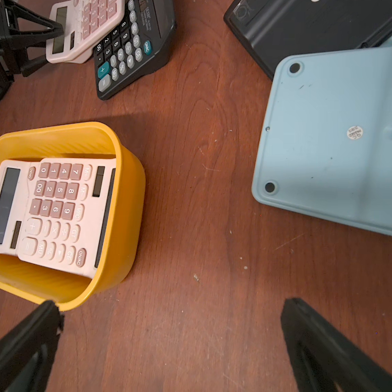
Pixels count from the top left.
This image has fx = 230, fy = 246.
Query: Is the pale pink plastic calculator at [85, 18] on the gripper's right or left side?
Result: left
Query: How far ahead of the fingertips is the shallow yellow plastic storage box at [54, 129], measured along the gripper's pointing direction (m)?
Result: 0.186
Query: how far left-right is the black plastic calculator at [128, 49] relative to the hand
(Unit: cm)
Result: 5.9 to the left
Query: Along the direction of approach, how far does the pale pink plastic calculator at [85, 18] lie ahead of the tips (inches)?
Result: 13.1
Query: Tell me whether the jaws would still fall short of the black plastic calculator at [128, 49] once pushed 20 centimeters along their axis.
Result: yes
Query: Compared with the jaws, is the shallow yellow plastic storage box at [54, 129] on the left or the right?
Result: left
